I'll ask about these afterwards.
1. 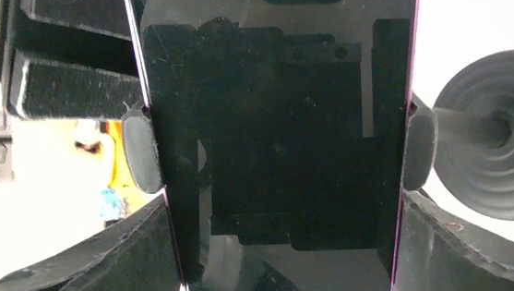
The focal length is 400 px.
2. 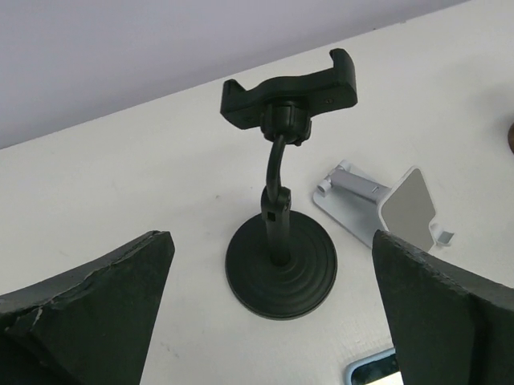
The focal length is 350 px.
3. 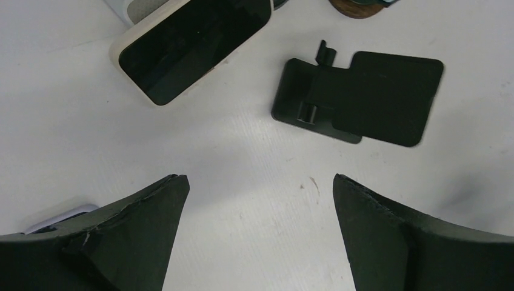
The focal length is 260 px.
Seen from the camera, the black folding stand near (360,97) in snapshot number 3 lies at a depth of 8.0 inches.
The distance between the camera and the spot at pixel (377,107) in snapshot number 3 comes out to 7.8 inches.
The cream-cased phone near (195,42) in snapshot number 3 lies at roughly 8.8 inches from the camera.
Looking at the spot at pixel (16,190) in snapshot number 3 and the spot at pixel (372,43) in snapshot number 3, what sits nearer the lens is the spot at pixel (16,190) in snapshot number 3.
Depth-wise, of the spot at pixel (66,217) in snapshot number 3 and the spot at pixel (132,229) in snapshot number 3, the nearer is the spot at pixel (132,229) in snapshot number 3.
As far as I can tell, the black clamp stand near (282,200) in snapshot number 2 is 8.9 inches from the camera.
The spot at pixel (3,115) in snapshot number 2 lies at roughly 18.1 inches from the camera.
